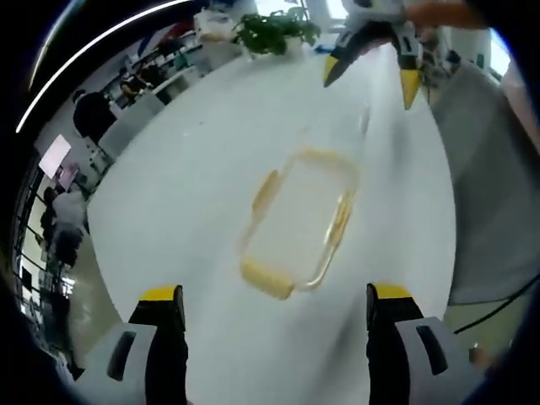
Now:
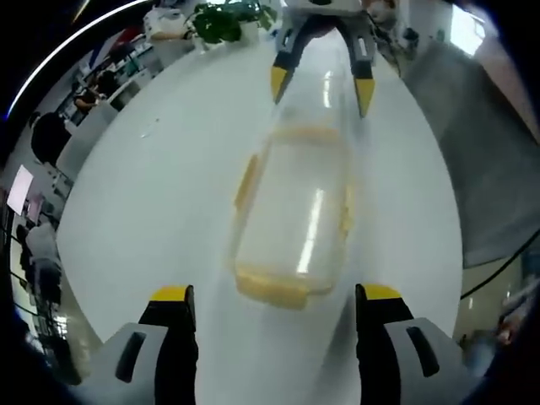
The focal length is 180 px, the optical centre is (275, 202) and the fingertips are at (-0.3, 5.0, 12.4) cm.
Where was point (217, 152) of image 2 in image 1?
[247, 160]
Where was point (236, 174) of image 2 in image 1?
[259, 182]
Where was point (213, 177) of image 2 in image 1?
[240, 182]
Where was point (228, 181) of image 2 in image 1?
[251, 188]
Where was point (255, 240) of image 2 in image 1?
[262, 239]
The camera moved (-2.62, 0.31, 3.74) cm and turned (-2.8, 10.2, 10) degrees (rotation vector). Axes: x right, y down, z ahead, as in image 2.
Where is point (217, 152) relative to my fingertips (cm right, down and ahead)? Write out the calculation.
Match in image 1: (247, 160)
Lens distortion: too large to triangulate
Estimated depth ≈ 24.3 cm
Right of the camera ≈ -8.4 cm
Down from the camera ≈ -7.2 cm
From the fingertips = (right, down, depth) - fingertips = (-8.4, -7.2, 24.3) - (-0.3, 5.0, 12.4) = (-8.1, -12.2, 11.9) cm
Between the fingers? no
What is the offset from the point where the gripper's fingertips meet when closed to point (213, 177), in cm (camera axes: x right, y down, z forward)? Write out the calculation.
Match in image 1: (240, 182)
Lens distortion: too large to triangulate
Estimated depth ≈ 22.2 cm
Right of the camera ≈ -8.0 cm
Down from the camera ≈ -3.2 cm
From the fingertips = (right, down, depth) - fingertips = (-8.0, -3.2, 22.2) - (-0.3, 5.0, 12.4) = (-7.7, -8.2, 9.8) cm
Between the fingers? no
